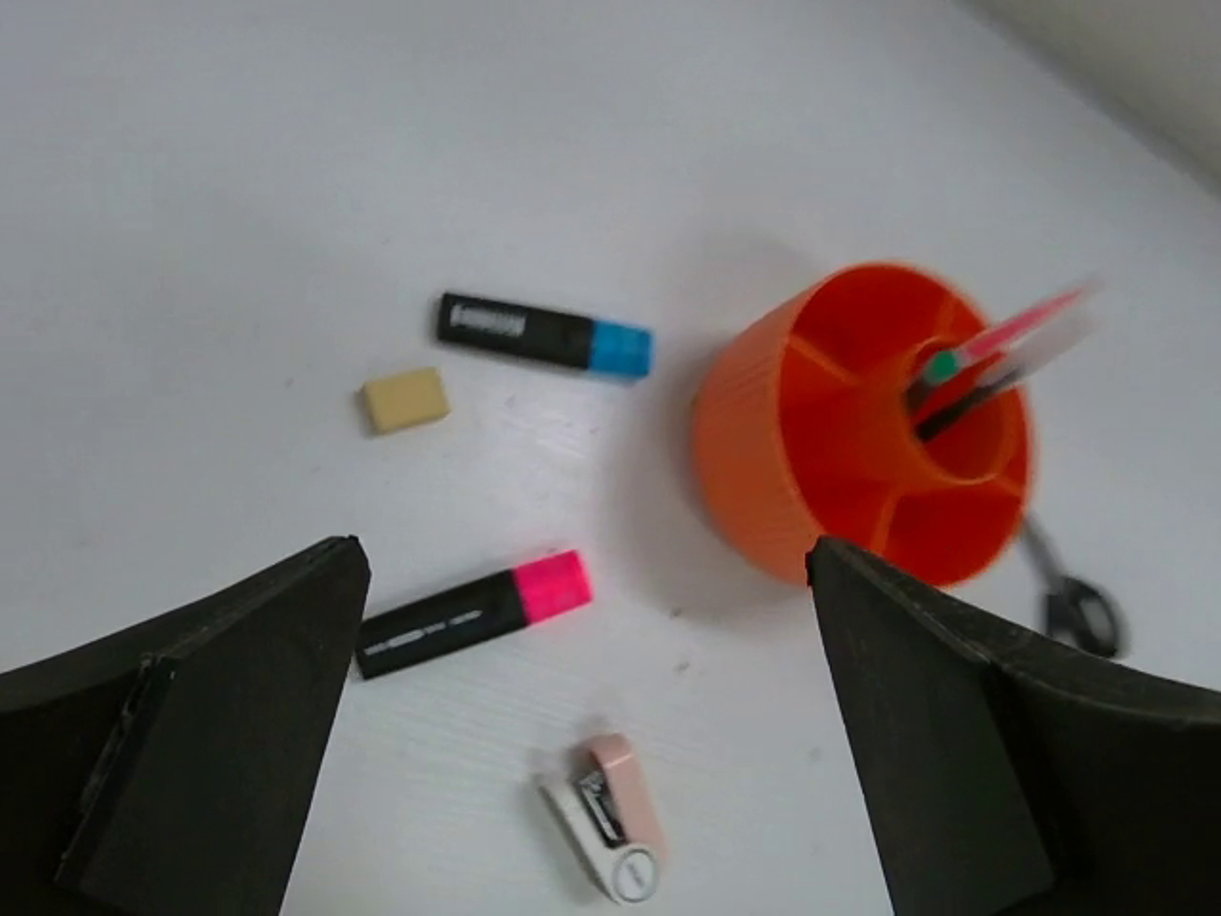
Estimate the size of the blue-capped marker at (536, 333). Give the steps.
Physical size ~ 10.3 cm
Opposite edges: (440, 314), (651, 356)
Size in the image = sqrt((651 - 440)**2 + (356 - 314)**2) = 215 px
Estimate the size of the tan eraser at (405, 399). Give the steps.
Physical size ~ 3.3 cm
Opposite edges: (369, 409), (443, 390)
Size in the image = sqrt((443 - 369)**2 + (409 - 390)**2) = 76 px
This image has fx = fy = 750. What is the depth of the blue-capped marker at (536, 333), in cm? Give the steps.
Depth = focal length * physical size / size in the image = 750 * 10.3 / 215 = 35.9 cm
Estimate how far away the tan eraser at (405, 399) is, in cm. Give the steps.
Depth = focal length * physical size / size in the image = 750 * 3.3 / 76 = 32.6 cm
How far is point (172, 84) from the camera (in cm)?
31.8
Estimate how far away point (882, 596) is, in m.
0.111
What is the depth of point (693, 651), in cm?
37.0
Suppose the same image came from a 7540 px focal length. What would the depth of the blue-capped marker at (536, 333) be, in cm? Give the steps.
Depth = focal length * physical size / size in the image = 7540 * 10.3 / 215 = 361.2 cm
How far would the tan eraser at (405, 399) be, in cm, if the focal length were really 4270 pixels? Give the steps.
Depth = focal length * physical size / size in the image = 4270 * 3.3 / 76 = 185.4 cm
